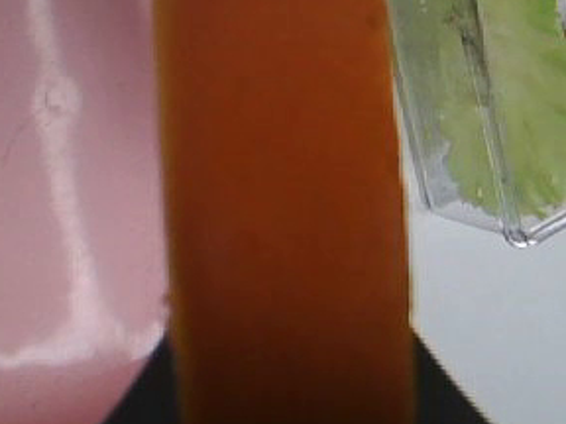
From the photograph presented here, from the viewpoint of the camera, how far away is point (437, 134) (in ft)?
1.241

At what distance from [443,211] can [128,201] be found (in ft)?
0.479

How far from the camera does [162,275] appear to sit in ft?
1.037

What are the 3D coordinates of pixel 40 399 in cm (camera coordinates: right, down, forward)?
(-7.0, 5.4, 28.9)

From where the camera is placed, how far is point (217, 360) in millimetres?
77

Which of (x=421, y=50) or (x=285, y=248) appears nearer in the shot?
(x=285, y=248)

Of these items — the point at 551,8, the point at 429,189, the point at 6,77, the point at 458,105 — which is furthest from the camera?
the point at 429,189

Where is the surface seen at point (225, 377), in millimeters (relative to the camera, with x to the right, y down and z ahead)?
(-5, 13, 77)

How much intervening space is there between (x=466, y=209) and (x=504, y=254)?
0.190 feet

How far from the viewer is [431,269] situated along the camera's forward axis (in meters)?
0.403

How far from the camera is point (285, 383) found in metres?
0.077

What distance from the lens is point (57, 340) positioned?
0.294 m

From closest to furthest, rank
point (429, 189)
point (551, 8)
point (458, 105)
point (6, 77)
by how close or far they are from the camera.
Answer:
point (6, 77), point (551, 8), point (458, 105), point (429, 189)

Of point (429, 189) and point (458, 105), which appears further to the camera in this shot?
point (429, 189)

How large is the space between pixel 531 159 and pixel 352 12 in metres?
0.280

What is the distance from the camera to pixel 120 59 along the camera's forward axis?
0.304m

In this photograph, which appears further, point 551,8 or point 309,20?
point 551,8

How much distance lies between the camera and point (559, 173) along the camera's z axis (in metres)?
0.337

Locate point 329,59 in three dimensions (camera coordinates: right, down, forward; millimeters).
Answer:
(4, -12, 74)

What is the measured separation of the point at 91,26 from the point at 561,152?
6.40 inches

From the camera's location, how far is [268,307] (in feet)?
0.248
